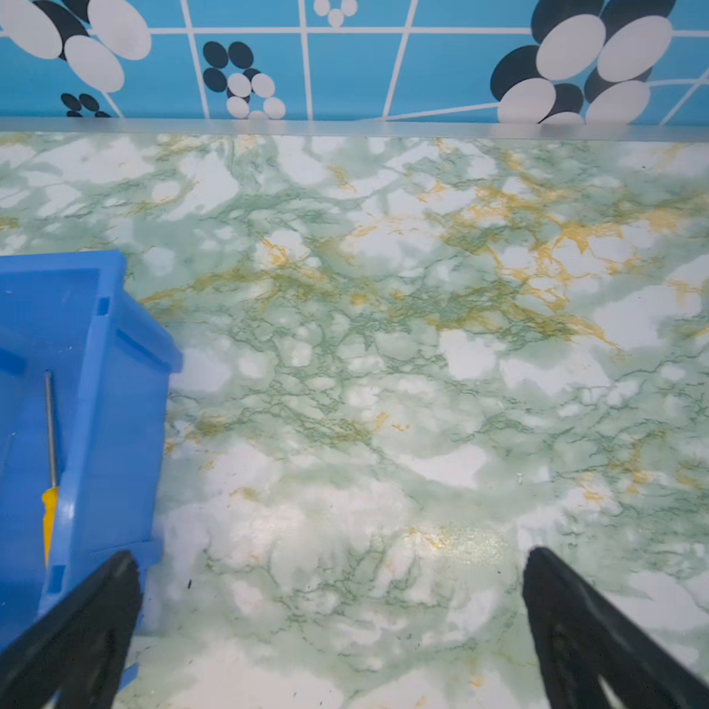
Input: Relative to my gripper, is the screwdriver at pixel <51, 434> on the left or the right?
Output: left
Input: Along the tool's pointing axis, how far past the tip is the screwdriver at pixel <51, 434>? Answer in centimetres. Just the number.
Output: 19.0
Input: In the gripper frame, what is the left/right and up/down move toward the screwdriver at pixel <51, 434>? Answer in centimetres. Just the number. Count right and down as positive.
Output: (-20.9, 11.3)
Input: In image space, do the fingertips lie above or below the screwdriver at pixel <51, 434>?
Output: below
